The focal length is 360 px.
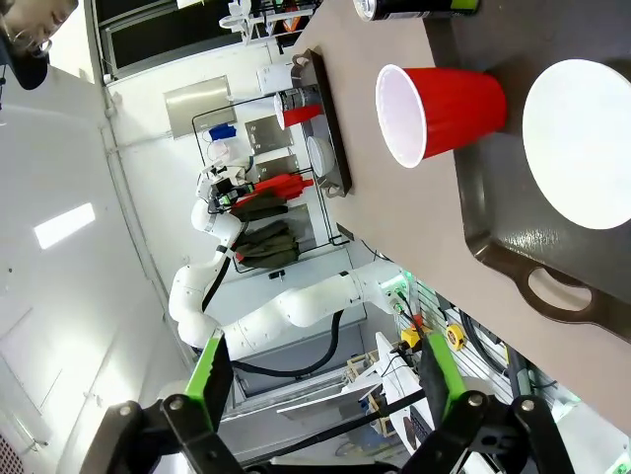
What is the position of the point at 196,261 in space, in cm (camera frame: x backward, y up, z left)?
(-404.4, -19.2, 145.3)

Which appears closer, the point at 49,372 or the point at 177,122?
the point at 49,372

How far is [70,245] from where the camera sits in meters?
2.214

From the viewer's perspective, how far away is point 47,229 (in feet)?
6.365

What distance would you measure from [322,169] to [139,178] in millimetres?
3276

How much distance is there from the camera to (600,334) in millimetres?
255

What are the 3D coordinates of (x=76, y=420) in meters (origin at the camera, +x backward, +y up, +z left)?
(-1.749, -1.142, 1.590)

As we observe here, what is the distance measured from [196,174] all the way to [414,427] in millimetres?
3322

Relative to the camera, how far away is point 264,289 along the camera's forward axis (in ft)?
14.622

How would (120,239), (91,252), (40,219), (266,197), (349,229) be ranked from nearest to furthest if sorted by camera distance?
(349,229) → (40,219) → (91,252) → (120,239) → (266,197)

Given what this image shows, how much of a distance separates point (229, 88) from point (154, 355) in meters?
2.898

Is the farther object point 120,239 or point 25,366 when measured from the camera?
point 120,239

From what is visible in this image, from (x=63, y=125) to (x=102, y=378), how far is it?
78.51 inches

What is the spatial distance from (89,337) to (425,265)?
2.602 meters

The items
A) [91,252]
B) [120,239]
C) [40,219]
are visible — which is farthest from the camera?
[120,239]

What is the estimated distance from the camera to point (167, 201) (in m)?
3.678

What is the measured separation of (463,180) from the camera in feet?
1.264

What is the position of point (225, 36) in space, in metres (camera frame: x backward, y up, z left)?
(-3.131, 2.120, 0.965)

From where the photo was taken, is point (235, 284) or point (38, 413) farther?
point (235, 284)

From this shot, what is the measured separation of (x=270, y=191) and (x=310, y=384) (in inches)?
100.37

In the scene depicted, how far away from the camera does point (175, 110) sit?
333.0 cm

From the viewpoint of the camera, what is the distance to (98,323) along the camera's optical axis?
7.917ft

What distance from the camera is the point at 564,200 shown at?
0.685ft
